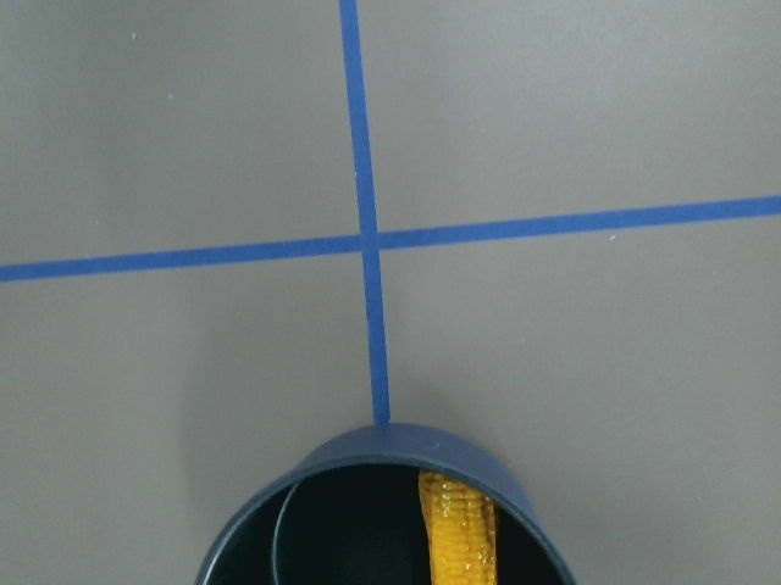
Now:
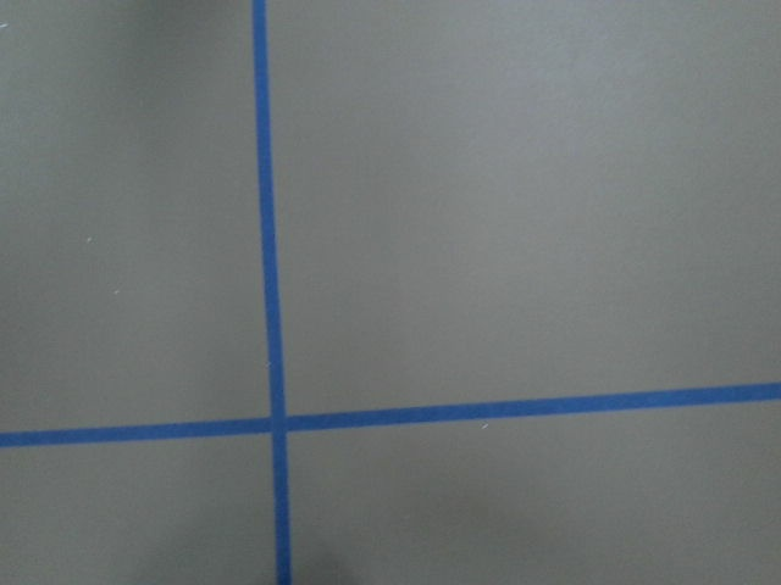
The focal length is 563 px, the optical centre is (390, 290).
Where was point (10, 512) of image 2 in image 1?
[229, 295]
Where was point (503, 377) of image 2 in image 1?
out of view
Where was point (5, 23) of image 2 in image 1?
out of view
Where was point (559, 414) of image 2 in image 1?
out of view
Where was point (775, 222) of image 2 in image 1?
out of view
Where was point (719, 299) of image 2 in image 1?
out of view
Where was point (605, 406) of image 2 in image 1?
out of view
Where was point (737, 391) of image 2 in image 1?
out of view
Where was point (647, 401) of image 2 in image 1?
out of view
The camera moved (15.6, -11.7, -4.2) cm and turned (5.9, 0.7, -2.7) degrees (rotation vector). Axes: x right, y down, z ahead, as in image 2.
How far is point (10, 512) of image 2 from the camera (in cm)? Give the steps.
Same point in image 1: (229, 295)
Lens distortion: small
With the camera's turn undone = (229, 295) rotated by (-5.9, -0.7, 2.7) degrees = (219, 345)
Shift in x = 219 - 10 = 209 px
Pixels from centre = 219 - 390 = -171 px
Depth = (focal length * move right - pixels from centre * move ahead) / shift = (563 * 15.6 - (-171) * (-4.2)) / 209 = (8782.8 - 718.2) / 209 = 8064.6 / 209 = 38.6 cm
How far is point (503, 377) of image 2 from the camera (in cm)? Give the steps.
Same point in image 1: out of view, so can't triangulate
Depth by eye ~ 35.6 cm
